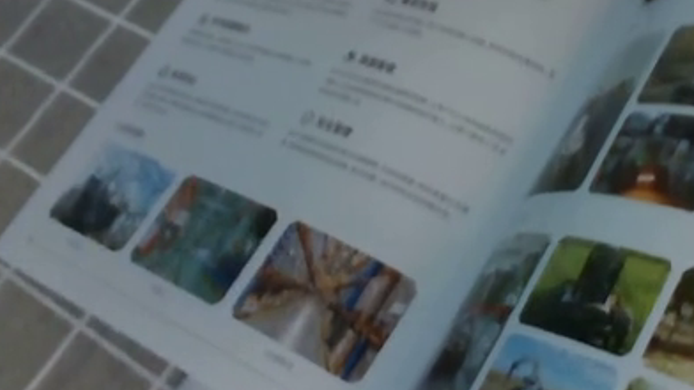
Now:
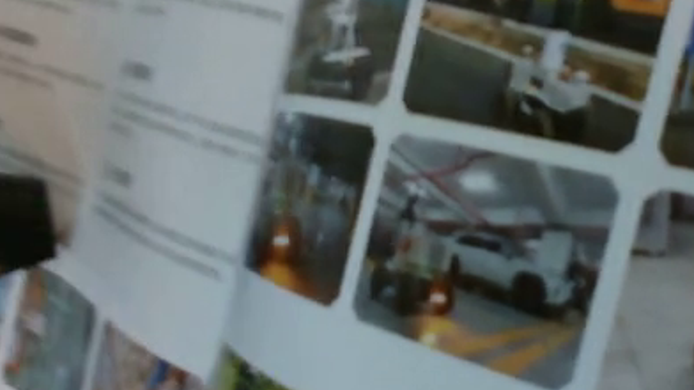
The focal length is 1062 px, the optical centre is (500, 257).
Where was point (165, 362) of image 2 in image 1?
[378, 261]
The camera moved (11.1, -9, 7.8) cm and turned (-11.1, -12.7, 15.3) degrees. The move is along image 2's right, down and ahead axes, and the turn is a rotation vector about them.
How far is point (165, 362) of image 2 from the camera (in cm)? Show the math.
Match in image 1: (378, 261)
Lens distortion: small
Without the rotation = (378, 261) rotated by (11.1, 12.7, -15.3) degrees = (590, 56)
Shift in x = 590 - 165 = 425 px
Pixels from centre = 590 - 500 = 90 px
Depth = (focal length * move right - pixels from centre * move ahead) / shift = (1062 * 11.1 - 90 * 7.8) / 425 = (11788.2 - 702) / 425 = 11086.2 / 425 = 26.1 cm
